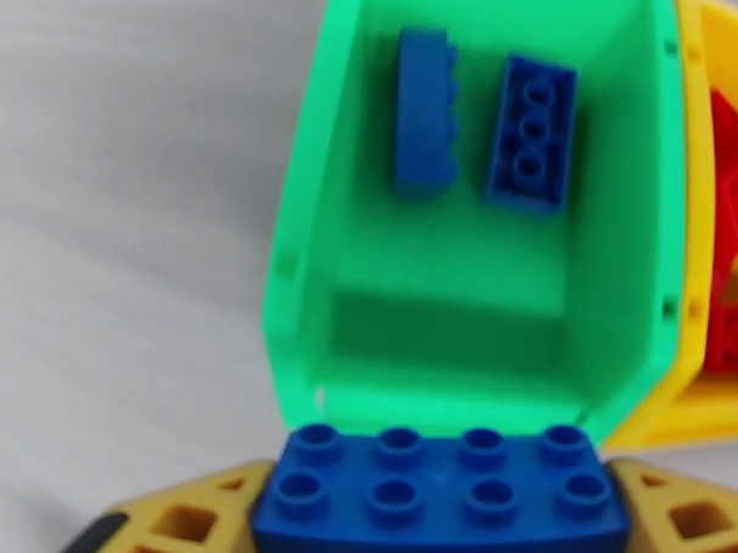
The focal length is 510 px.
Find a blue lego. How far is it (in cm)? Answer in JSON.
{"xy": [536, 108], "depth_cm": 19.6}
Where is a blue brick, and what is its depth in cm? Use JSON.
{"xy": [483, 517], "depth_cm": 6.3}
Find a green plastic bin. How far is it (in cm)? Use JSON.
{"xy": [453, 312], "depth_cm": 20.8}
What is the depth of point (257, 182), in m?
0.207
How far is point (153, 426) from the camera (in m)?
0.189
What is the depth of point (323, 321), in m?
0.179
